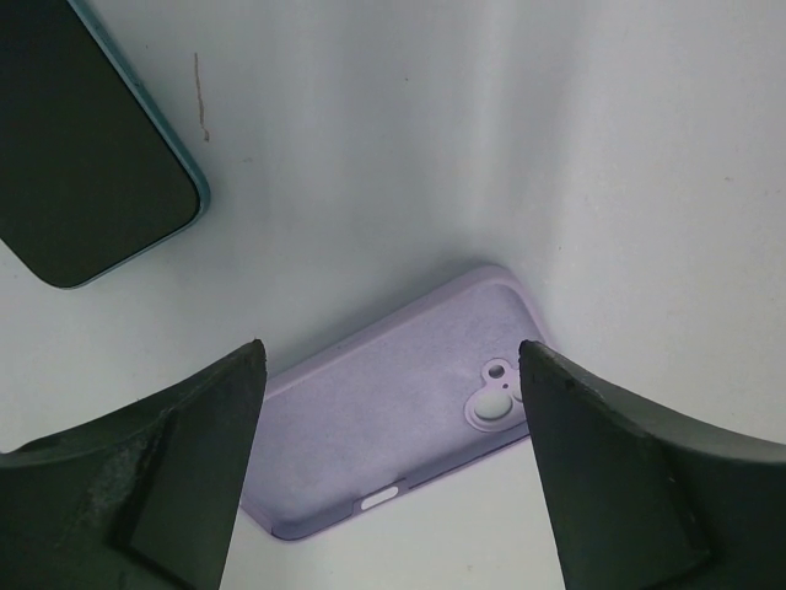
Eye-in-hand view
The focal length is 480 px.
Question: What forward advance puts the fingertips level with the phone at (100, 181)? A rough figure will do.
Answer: 4 centimetres.

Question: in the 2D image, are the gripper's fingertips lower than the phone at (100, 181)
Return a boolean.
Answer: True.

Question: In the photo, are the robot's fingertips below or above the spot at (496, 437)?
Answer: Above.

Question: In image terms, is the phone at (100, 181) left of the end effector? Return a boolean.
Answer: True

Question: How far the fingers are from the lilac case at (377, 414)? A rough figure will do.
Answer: 6 centimetres.

